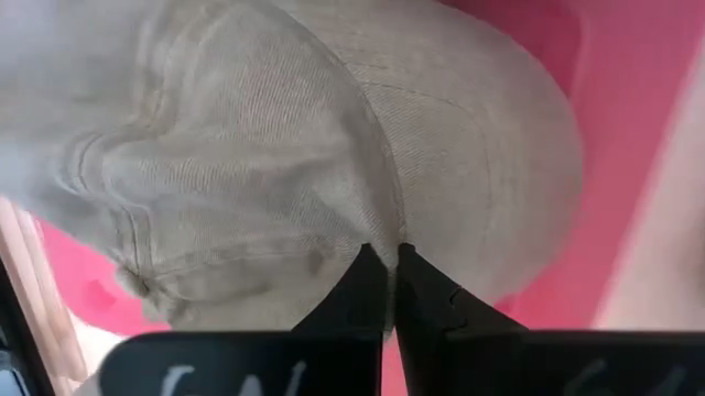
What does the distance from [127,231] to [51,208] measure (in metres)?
0.029

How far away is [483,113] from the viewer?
0.122 m

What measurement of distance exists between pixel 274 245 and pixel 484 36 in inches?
3.98

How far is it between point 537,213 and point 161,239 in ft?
0.470

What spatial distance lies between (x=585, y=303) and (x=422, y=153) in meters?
0.129

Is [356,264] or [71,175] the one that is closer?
[356,264]

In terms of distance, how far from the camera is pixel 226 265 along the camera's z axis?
130 mm

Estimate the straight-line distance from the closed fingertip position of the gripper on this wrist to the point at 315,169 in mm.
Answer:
37

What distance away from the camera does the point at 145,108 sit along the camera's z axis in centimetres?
12.4

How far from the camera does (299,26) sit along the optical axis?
0.109 meters

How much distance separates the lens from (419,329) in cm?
7.3

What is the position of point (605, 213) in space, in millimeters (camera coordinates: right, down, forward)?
(113, 6, 159)

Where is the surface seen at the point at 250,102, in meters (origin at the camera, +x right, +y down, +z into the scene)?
(-0.033, -0.031, 0.113)

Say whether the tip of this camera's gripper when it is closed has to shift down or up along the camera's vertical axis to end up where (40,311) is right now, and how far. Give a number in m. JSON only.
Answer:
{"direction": "down", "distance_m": 0.086}

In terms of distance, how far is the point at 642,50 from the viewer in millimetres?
135

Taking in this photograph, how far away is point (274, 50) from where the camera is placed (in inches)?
4.31

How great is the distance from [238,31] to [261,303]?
0.305ft

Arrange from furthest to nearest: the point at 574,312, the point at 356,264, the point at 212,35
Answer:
1. the point at 574,312
2. the point at 212,35
3. the point at 356,264

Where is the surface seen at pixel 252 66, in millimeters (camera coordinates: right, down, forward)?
(-32, -42, 111)

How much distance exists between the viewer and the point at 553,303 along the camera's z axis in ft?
0.592

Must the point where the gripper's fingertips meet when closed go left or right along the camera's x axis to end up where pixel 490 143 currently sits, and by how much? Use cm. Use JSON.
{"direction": "right", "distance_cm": 3.7}

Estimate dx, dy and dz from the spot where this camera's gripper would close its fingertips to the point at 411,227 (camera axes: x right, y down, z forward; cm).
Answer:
(0.9, -1.0, 1.4)

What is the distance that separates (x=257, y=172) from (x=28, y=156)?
84mm

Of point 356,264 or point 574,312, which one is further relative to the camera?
point 574,312

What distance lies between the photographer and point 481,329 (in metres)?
0.060

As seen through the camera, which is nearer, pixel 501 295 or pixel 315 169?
pixel 315 169

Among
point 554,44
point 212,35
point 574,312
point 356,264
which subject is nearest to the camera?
point 356,264
